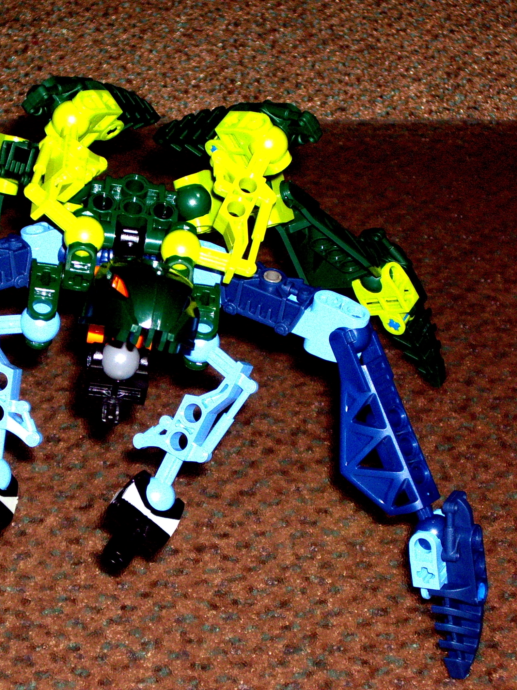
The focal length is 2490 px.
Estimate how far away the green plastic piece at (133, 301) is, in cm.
63.3
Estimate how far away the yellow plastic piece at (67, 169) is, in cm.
65.9
